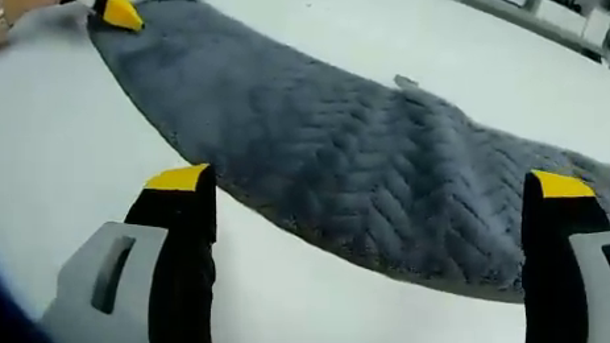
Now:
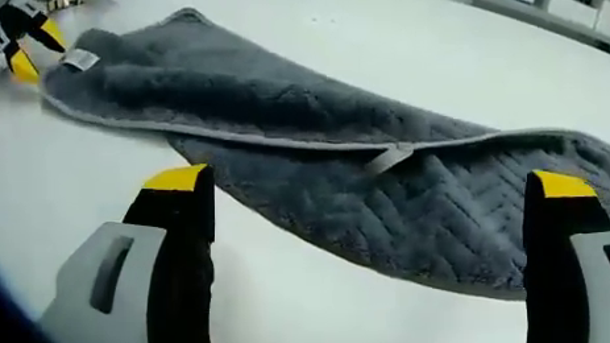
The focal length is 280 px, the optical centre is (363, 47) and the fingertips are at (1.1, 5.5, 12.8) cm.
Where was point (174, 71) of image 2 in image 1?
[165, 51]
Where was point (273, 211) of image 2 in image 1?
[276, 213]
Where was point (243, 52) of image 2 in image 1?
[237, 34]
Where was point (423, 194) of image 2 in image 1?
[430, 194]
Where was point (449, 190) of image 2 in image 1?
[457, 190]
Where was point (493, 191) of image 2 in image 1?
[497, 194]
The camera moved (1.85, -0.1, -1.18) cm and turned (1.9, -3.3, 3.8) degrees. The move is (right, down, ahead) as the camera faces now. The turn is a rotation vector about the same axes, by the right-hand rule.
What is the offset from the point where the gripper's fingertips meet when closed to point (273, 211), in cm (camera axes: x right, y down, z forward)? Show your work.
In image 1: (276, 213)
Lens distortion: too large to triangulate
Depth ~ 13.5 cm
Right of the camera ~ -5.2 cm
Down from the camera ~ 9.5 cm
Offset = (right, down, depth) - fingertips = (-5.2, 9.5, 13.5) - (1.1, 5.5, 12.8) = (-6.3, 4.0, 0.7) cm
Would the fingertips close on that exact spot? no
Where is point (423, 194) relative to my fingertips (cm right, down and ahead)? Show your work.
In image 1: (430, 194)
Lens distortion: too large to triangulate
Depth ~ 15.6 cm
Right of the camera ~ 3.8 cm
Down from the camera ~ 9.3 cm
Offset = (right, down, depth) - fingertips = (3.8, 9.3, 15.6) - (1.1, 5.5, 12.8) = (2.7, 3.8, 2.8) cm
Would the fingertips close on that exact spot? no
